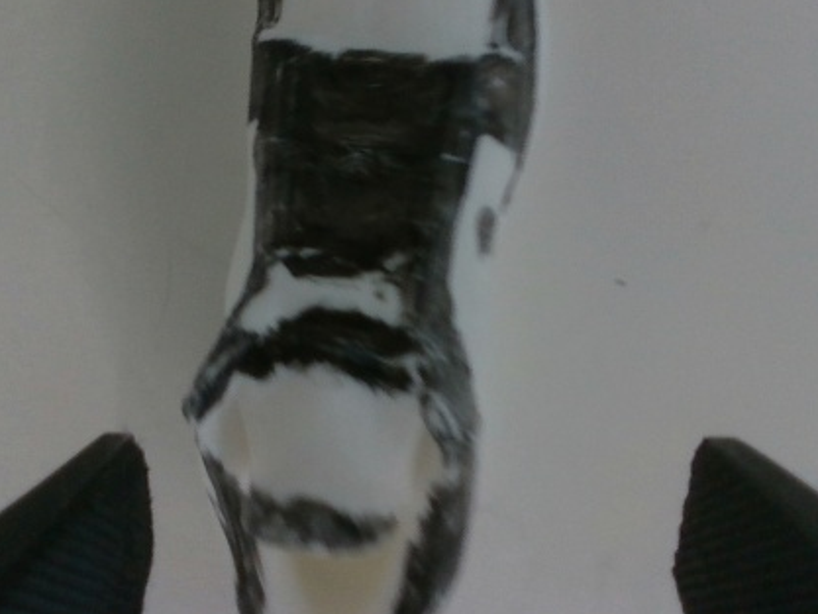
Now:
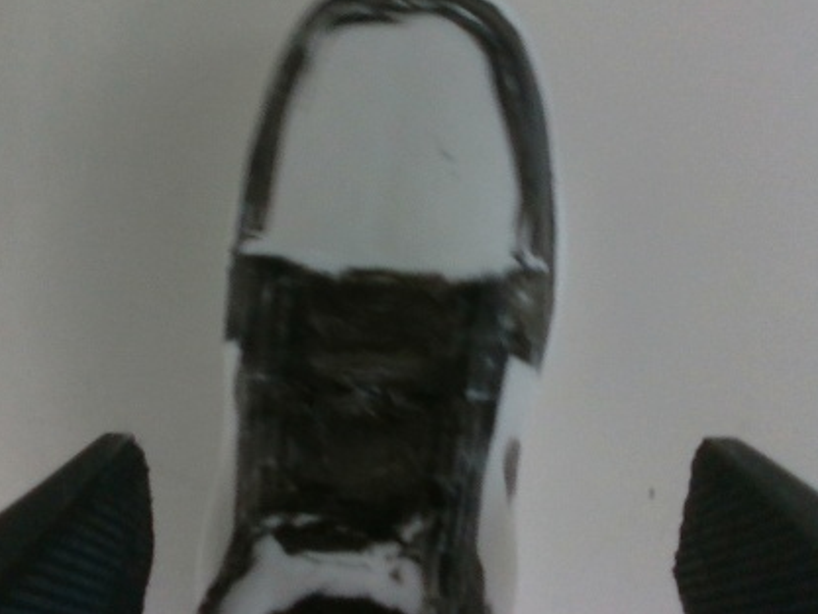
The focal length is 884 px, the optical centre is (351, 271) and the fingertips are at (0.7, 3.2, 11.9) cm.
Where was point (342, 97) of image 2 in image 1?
out of view
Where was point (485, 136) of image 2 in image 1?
out of view
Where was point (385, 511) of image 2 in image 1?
[373, 247]
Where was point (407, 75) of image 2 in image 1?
out of view
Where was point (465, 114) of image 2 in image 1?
out of view
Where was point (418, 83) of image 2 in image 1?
out of view
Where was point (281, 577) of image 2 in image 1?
[289, 294]
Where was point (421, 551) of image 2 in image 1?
[401, 278]
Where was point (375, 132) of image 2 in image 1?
out of view
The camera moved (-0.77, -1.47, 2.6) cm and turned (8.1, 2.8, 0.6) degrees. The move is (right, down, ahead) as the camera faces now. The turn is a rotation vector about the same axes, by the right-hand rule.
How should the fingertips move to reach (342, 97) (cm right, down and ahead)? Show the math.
Same point in image 1: out of view, so can't triangulate
Depth by eye ≈ 12.8 cm
Right of the camera = (x − centre x) × depth ÷ focal length = (342 − 351) × 12.8 ÷ 884 = -0.1 cm
Down from the camera = (y − centre y) × depth ÷ focal length = (97 − 271) × 12.8 ÷ 884 = -2.5 cm
From the fingertips = (right, down, depth) − fingertips = (-0.1, -2.5, 12.8) − (0.7, 3.2, 11.9) = (-0.8, -5.7, 0.9) cm
Between the fingers? no
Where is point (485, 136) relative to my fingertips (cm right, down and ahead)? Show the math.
Same point in image 1: out of view, so can't triangulate
Depth by eye ≈ 12.5 cm
Right of the camera = (x − centre x) × depth ÷ focal length = (485 − 351) × 12.5 ÷ 884 = 1.9 cm
Down from the camera = (y − centre y) × depth ÷ focal length = (136 − 271) × 12.5 ÷ 884 = -1.9 cm
From the fingertips = (right, down, depth) − fingertips = (1.9, -1.9, 12.5) − (0.7, 3.2, 11.9) = (1.2, -5.1, 0.6) cm
Between the fingers? no
